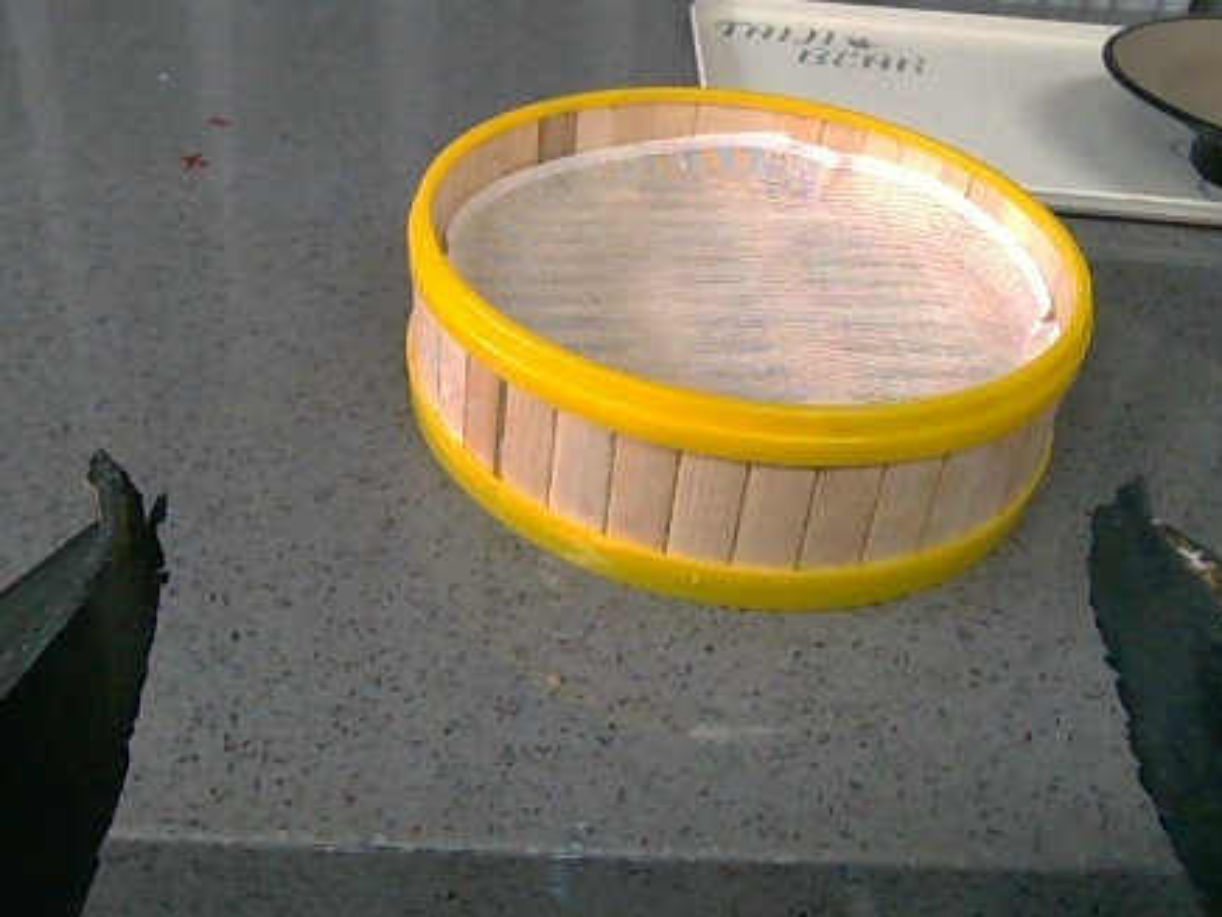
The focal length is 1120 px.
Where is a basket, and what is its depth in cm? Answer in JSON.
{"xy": [724, 500], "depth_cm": 28.9}
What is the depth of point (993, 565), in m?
0.327
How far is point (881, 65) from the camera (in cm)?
69.0
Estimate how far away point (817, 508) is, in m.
0.288
